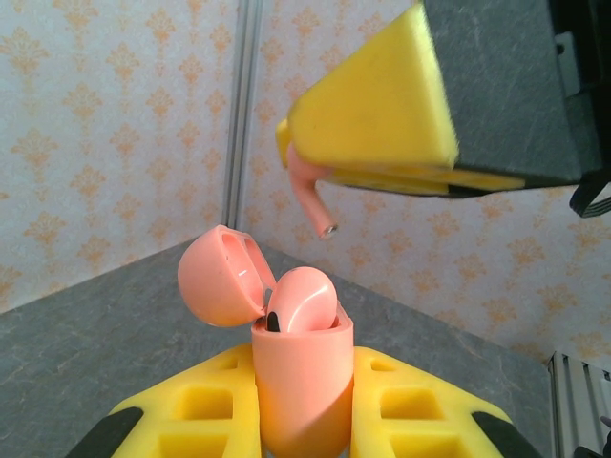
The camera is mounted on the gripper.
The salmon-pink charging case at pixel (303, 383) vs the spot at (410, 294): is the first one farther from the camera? Nope
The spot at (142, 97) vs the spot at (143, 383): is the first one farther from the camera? Yep
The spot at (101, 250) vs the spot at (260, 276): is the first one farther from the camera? Yep
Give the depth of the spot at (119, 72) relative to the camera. Looks like 59.3cm.
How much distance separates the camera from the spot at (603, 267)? Estimated at 58.5cm.
